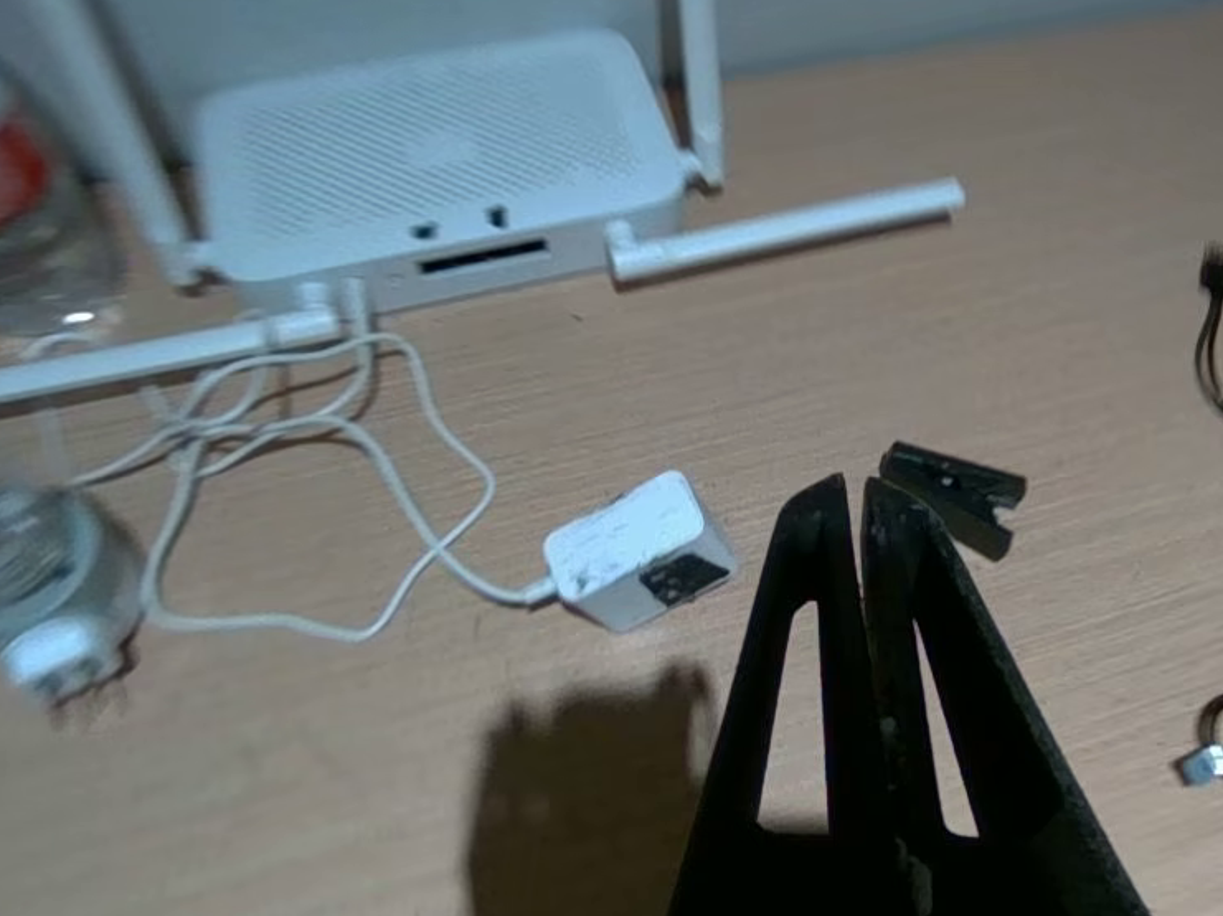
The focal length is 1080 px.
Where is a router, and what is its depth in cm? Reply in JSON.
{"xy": [456, 174], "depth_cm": 49.5}
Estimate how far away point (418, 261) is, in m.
0.476
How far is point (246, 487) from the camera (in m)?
0.446
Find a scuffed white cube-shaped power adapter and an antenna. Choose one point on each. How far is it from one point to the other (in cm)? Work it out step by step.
Scuffed white cube-shaped power adapter: pixel (639, 557), depth ≈ 37.8 cm
Antenna: pixel (134, 157), depth ≈ 42.1 cm
Gap in the image plane ≈ 25.9 cm
Depth gap = 42.1 - 37.8 = 4.3 cm
Distance = sqrt(gap in the image plane^2 + depth gap^2) = sqrt(25.9^2 + 4.3^2) = 26.3 cm
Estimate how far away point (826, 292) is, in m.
0.508
